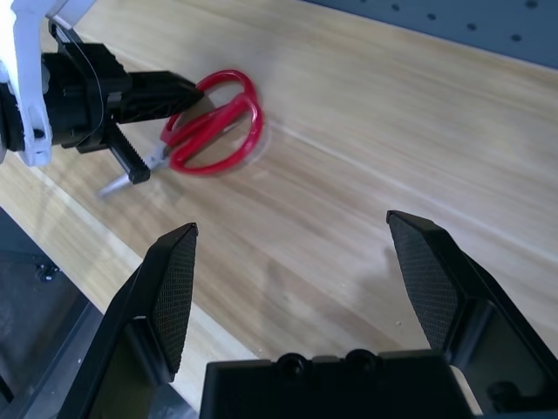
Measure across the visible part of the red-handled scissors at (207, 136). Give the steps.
Real span: about 9.2 cm
Edge pixels: (179, 171), (252, 85)
Span in pixels = sqrt((252 - 179)^2 + (171 - 85)^2) = 113 px
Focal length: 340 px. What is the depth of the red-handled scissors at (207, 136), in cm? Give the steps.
Depth = focal length * real span / span in pixels = 340 * 9.2 / 113 = 27.7 cm
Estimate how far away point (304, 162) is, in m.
0.25
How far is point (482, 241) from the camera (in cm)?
20.1
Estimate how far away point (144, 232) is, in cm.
28.2
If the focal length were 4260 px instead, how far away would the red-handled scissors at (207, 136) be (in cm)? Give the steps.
Depth = focal length * real span / span in pixels = 4260 * 9.2 / 113 = 346.8 cm
